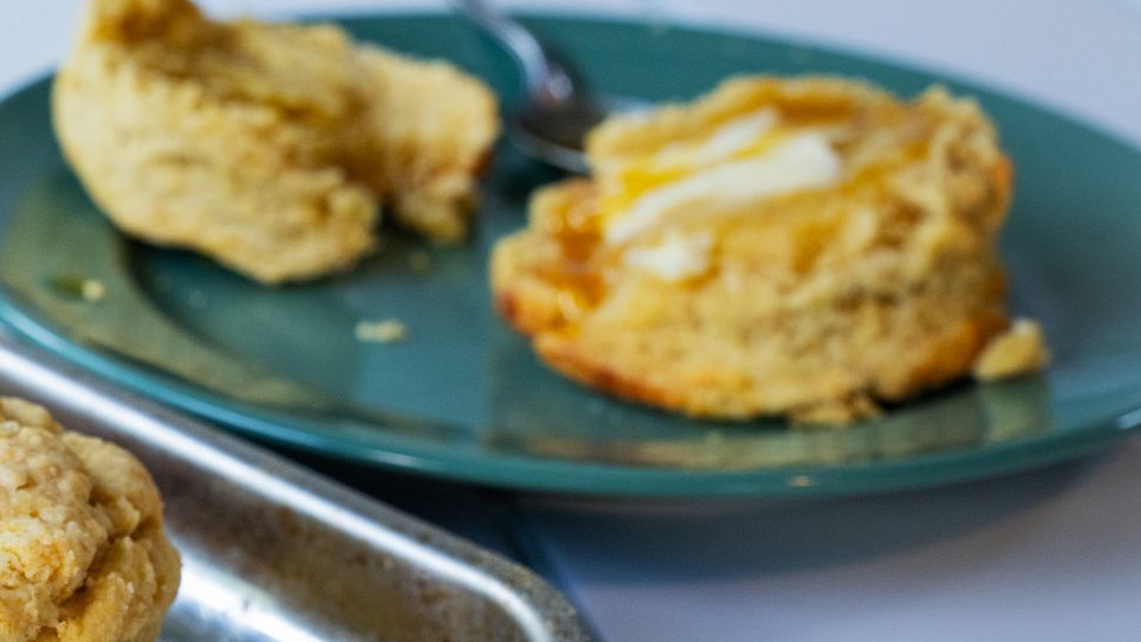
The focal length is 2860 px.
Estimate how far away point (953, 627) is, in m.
0.36
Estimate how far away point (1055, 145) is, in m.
0.47
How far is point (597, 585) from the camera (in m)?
0.36
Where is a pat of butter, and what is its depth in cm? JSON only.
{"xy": [739, 181], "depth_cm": 41.0}
